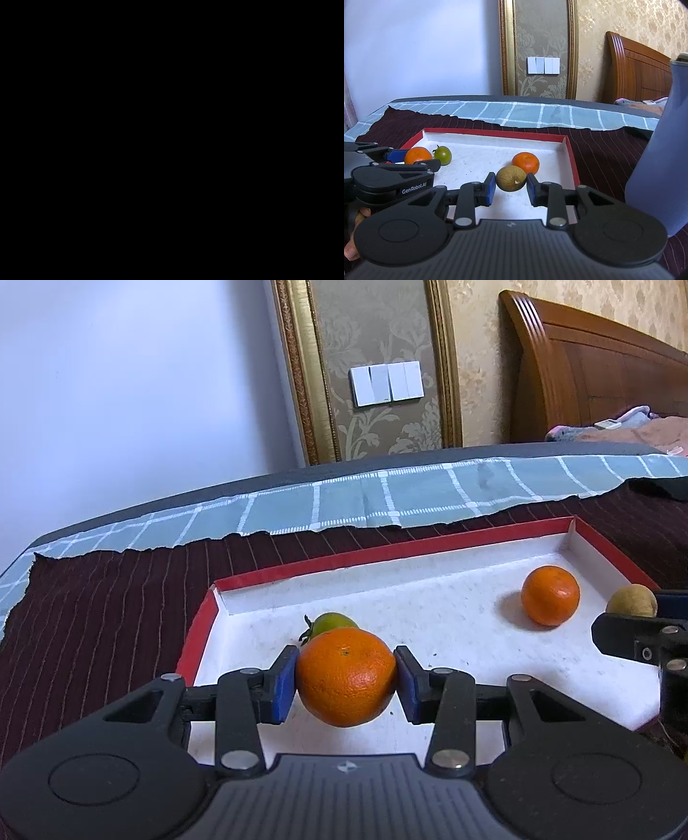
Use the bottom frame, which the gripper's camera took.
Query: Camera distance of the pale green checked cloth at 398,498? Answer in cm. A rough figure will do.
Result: 43 cm, roughly.
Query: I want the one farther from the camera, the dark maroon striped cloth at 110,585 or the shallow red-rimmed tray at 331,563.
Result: The dark maroon striped cloth is farther.
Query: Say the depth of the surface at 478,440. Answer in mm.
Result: Roughly 952 mm from the viewpoint.
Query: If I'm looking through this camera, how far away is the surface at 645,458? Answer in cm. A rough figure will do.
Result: Roughly 45 cm.
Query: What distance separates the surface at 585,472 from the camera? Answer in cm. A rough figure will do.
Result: Around 42 cm.
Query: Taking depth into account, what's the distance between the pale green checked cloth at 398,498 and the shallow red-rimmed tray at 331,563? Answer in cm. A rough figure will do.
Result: 19 cm
